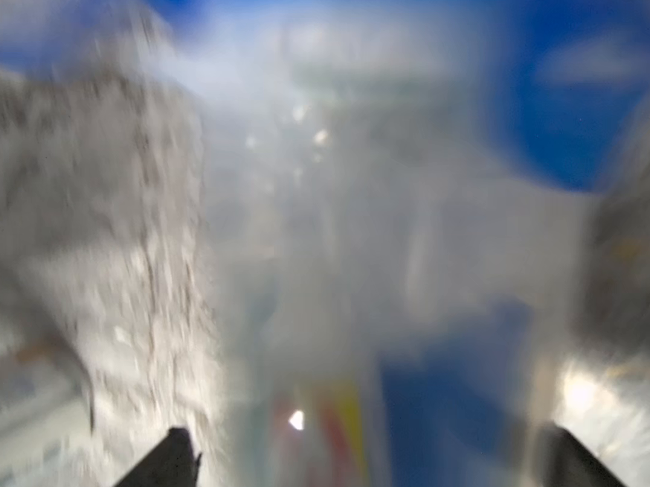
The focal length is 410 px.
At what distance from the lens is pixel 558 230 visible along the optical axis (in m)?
0.111

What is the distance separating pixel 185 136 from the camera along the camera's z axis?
7.24 inches

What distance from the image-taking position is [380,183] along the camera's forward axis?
5.41 inches

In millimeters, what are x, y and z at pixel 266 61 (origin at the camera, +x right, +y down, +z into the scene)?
(-21, -64, 152)

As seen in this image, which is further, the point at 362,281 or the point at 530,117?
the point at 362,281

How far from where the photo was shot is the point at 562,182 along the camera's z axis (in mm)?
107

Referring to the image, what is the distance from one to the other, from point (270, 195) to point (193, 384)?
10.7 cm

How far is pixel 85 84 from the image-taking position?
0.215 meters

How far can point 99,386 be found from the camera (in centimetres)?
26.6

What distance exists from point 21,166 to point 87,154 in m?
0.068

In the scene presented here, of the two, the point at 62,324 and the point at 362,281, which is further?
the point at 62,324

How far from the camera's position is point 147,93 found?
192 mm

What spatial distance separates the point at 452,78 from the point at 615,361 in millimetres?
91

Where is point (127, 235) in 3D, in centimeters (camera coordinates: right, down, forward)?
(-9.9, -0.5, 22.1)

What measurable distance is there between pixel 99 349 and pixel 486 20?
25.8cm

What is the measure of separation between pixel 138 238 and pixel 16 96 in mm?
119

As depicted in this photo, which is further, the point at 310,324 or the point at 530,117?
the point at 310,324

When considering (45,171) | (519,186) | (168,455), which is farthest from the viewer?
(45,171)

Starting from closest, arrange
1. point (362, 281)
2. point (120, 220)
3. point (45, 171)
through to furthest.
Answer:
1. point (362, 281)
2. point (120, 220)
3. point (45, 171)

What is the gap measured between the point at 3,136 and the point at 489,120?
0.288 m

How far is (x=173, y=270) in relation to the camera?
20.7 centimetres

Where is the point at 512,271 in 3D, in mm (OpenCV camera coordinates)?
(59, 8, 120)

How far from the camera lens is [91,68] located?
210mm
